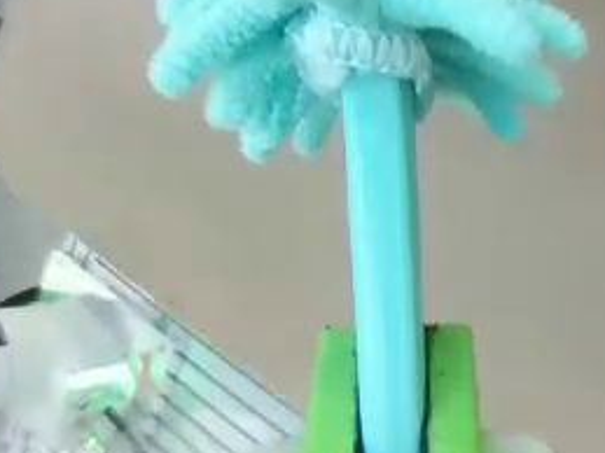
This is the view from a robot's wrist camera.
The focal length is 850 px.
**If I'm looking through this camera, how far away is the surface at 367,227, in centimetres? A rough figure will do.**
12 cm, roughly.

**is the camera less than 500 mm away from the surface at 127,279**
No

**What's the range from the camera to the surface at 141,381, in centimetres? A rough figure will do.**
97 cm, roughly.

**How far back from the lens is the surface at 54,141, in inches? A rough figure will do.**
Approximately 34 in.

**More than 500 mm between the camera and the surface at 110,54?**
Yes

